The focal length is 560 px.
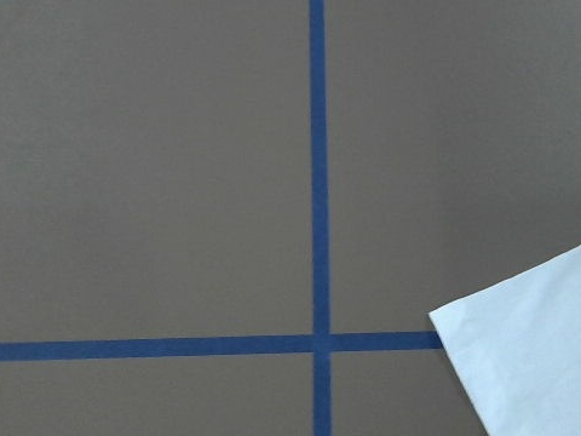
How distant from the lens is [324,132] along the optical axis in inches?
14.42

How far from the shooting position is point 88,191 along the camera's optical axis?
363 millimetres

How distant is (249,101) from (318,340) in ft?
0.532

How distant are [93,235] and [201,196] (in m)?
0.070

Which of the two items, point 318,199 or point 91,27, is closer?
point 318,199

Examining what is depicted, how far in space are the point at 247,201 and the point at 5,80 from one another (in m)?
0.185

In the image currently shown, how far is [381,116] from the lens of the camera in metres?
0.367

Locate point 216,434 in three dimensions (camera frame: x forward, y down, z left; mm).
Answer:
(318, 122, 42)

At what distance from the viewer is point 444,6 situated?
0.389m

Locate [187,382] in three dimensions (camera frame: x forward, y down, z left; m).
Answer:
(0.327, 0.095, 0.059)

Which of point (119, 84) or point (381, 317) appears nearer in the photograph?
point (381, 317)

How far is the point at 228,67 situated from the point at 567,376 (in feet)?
0.940

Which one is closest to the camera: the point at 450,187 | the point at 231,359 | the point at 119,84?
the point at 231,359

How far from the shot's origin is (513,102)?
0.366 metres

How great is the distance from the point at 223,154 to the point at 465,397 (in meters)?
0.209

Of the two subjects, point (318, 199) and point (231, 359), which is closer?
point (231, 359)

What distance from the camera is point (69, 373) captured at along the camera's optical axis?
0.332 meters

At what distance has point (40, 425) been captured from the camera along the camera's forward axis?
0.325 m

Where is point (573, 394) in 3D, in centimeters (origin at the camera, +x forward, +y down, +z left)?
(31.2, 10.1, -16.2)

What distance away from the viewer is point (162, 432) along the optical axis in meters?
0.320

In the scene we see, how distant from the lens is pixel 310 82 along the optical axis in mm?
376

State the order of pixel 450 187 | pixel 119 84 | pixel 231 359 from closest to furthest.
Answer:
pixel 231 359, pixel 450 187, pixel 119 84

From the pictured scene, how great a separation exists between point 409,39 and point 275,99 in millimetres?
102
